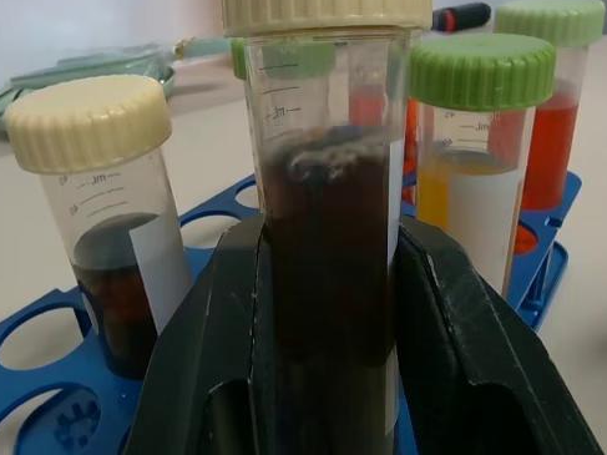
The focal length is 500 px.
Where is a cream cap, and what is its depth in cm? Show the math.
Location: (87, 124)
Opposite edges: (12, 140), (166, 106)
Size in the image = sqrt((166 - 12)^2 + (140 - 106)^2) = 158 px
Physical size ≈ 3.3 cm
Depth = focal length * physical size / size in the image = 500 * 3.3 / 158 = 10.4 cm
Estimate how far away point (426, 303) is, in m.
0.069
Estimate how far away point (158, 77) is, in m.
0.487
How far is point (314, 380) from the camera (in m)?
0.084
